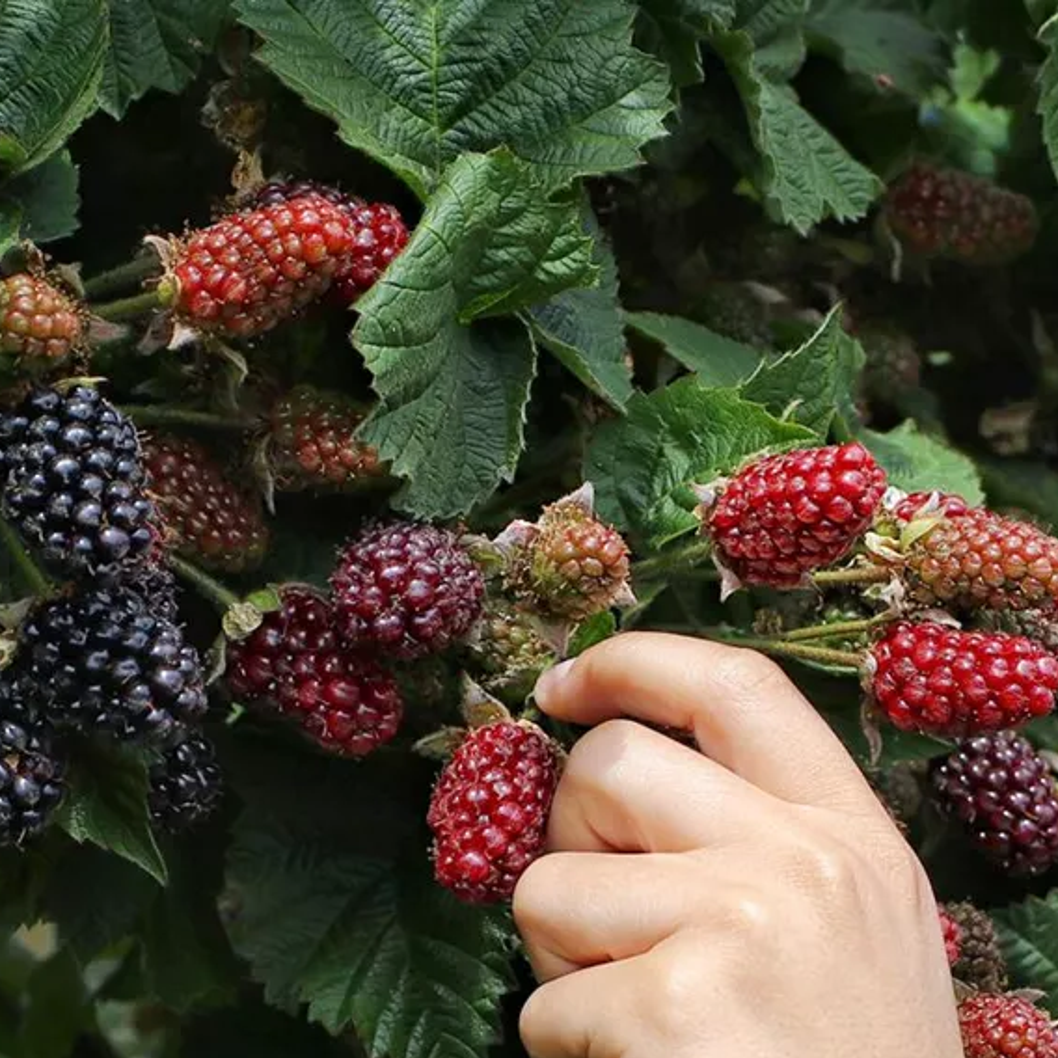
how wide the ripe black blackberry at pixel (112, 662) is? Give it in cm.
2.5 cm
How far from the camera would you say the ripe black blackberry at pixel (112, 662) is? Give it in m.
0.368 m
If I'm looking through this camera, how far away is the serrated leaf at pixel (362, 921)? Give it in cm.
45.2 cm
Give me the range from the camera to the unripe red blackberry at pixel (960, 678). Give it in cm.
37.7 cm
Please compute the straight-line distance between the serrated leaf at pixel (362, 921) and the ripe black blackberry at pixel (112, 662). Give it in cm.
10.0 cm
